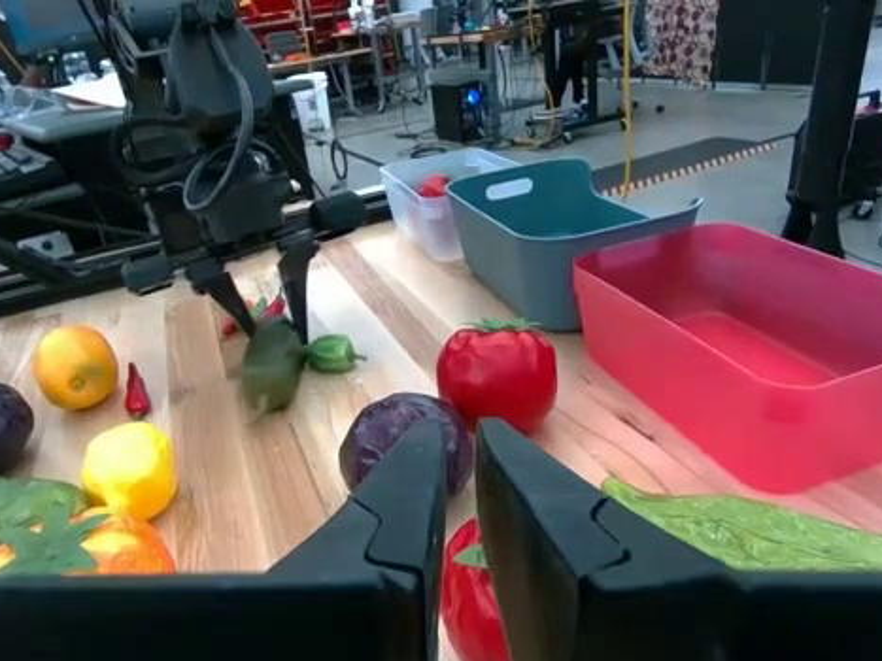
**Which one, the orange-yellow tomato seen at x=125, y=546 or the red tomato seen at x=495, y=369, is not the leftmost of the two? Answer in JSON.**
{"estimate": "the red tomato"}

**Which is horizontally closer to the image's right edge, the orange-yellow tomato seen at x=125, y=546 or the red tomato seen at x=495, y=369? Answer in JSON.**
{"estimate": "the red tomato"}

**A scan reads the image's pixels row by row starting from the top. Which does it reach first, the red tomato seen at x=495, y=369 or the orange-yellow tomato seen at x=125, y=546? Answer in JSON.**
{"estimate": "the red tomato"}

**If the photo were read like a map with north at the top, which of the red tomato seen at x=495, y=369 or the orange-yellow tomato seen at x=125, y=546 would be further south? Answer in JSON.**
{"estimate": "the orange-yellow tomato"}

